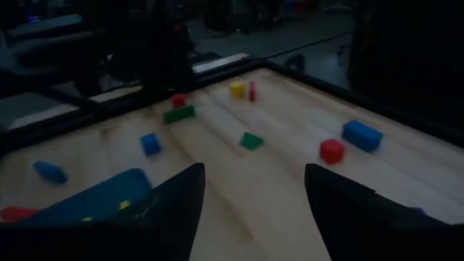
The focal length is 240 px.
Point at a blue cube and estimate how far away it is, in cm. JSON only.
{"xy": [359, 134], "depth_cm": 41.9}
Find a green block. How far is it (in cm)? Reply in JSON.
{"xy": [184, 112], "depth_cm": 55.9}
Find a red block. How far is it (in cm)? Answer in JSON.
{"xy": [330, 152], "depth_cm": 38.7}
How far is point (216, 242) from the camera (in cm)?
30.3
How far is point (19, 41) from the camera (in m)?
0.790
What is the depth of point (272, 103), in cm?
58.8
